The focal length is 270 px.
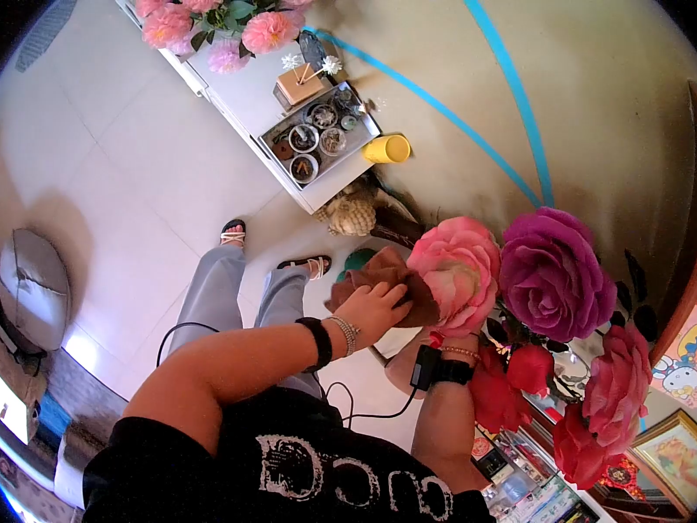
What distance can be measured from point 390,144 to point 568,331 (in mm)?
614

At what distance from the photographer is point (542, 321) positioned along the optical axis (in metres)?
0.271

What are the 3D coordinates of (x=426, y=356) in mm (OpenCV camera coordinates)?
(122, 148, 389)

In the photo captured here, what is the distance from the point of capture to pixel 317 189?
0.815m

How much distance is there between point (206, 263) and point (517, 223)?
35.24 inches

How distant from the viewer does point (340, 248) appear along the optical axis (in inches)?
48.63

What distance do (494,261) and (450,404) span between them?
0.226 m

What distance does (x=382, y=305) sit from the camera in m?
0.386

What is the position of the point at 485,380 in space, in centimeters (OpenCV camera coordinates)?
(22.2, 18.9, 36.0)

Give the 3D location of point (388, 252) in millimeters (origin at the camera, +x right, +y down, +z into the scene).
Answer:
(75, -17, 504)

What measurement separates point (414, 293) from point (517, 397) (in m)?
0.269

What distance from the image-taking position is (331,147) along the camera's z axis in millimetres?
748

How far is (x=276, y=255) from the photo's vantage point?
1.126 meters

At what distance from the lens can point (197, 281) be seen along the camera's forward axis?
723 mm

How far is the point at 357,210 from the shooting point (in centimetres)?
96.0

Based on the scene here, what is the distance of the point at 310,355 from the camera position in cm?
30.6

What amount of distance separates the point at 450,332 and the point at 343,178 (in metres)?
0.612

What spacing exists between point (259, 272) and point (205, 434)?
0.977m
